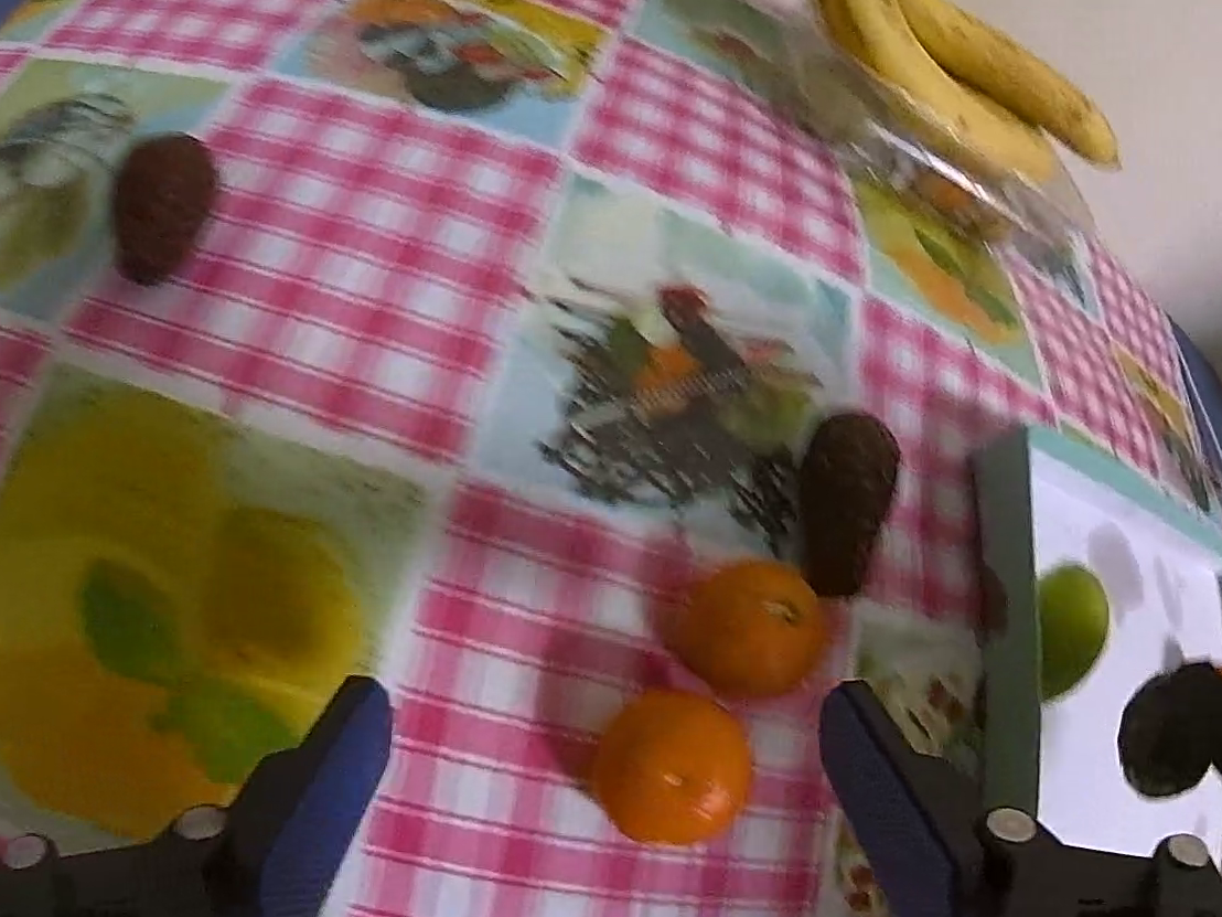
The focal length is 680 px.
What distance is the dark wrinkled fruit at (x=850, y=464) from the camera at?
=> 18.0 centimetres
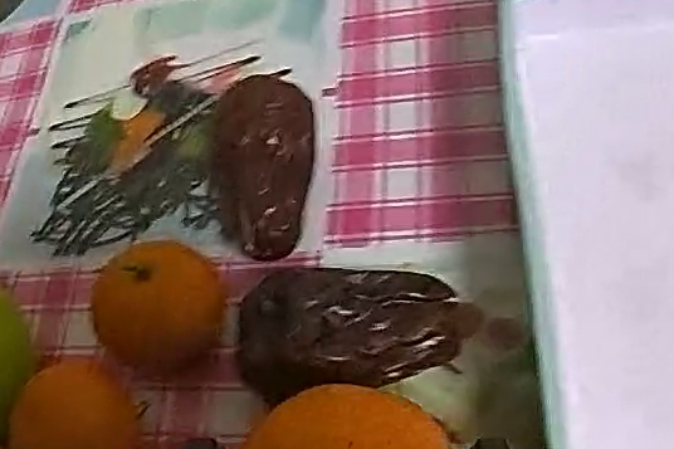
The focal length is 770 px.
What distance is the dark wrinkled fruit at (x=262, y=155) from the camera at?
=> 21.3 centimetres
